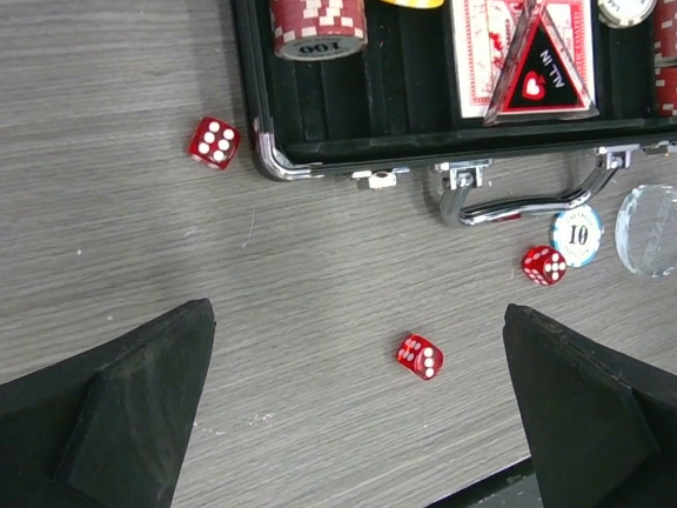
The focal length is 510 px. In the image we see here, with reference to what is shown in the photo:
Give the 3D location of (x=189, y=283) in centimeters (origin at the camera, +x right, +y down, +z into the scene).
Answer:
(-6.7, 1.3, 23.2)

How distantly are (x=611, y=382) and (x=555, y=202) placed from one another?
233 mm

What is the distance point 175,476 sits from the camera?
123mm

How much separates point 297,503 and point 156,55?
22.3 centimetres

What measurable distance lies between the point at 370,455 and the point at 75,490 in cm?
21.2

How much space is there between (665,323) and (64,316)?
374 millimetres

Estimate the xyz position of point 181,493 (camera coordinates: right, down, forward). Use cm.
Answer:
(-7.2, 11.0, 23.8)

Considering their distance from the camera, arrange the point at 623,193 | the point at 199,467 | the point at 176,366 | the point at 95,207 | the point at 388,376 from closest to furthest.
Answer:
1. the point at 176,366
2. the point at 95,207
3. the point at 199,467
4. the point at 388,376
5. the point at 623,193

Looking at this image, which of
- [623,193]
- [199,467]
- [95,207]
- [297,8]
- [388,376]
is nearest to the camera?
[297,8]

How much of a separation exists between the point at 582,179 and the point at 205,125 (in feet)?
0.757

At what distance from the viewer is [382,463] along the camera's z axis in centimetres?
27.5

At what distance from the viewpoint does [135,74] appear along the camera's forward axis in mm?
218

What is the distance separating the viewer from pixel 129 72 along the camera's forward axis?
0.711 feet

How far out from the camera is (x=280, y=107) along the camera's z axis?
0.718 feet

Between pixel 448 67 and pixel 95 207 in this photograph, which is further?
pixel 448 67

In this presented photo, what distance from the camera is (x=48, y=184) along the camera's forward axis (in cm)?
21.0

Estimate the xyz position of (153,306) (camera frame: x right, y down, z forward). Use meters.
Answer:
(-0.081, 0.023, 0.228)

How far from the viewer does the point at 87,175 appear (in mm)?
214

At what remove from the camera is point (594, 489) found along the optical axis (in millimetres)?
87

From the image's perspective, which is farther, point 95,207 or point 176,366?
point 95,207

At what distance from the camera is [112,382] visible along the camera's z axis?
9.2 centimetres

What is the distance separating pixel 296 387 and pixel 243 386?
0.086 ft

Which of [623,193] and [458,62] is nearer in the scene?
[458,62]
